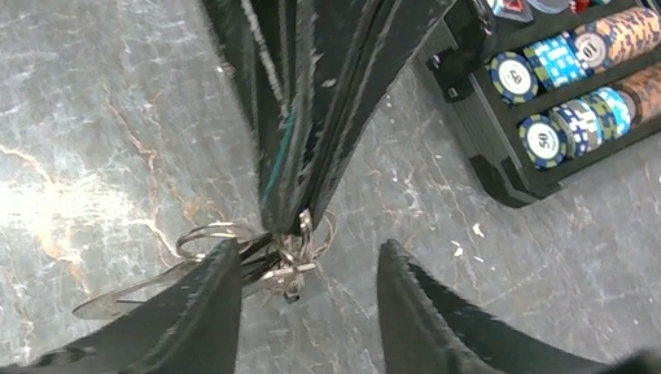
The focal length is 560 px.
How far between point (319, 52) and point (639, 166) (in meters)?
0.472

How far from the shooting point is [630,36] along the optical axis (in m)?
0.443

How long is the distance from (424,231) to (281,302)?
120 millimetres

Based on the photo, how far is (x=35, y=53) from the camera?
365 millimetres

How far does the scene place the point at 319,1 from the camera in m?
0.110

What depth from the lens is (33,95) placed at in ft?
1.170

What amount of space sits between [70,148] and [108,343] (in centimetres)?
31.0

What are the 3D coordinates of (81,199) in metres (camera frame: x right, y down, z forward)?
(-0.158, 0.008, 0.348)

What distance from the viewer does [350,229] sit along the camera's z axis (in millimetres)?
399

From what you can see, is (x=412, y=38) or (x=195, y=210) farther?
(x=195, y=210)

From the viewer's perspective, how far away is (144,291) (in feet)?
1.132

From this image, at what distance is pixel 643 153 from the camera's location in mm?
508

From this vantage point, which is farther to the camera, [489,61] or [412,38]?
[489,61]

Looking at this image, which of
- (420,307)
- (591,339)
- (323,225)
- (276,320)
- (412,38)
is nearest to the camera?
(420,307)

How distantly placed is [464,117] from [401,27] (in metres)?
0.305

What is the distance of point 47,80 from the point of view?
0.362 meters

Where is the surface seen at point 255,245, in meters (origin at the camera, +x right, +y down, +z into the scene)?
(-0.022, 0.017, 0.162)

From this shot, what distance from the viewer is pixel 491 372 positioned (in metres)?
0.065

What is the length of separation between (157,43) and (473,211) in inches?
10.47

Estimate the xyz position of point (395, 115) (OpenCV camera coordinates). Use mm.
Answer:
(50, -55, 437)

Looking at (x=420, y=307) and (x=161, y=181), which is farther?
(x=161, y=181)

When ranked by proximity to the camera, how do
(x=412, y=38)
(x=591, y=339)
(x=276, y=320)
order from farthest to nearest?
(x=591, y=339), (x=276, y=320), (x=412, y=38)

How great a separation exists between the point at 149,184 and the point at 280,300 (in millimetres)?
115
